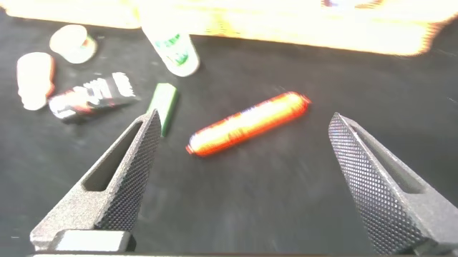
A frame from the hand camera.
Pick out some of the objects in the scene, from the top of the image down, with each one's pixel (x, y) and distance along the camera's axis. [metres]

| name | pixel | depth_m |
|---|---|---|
| yellow basket | [396, 27] | 0.293 |
| small white cup | [74, 43] | 0.433 |
| white bottle | [175, 48] | 0.333 |
| green block | [164, 98] | 0.367 |
| orange bottle | [234, 129] | 0.317 |

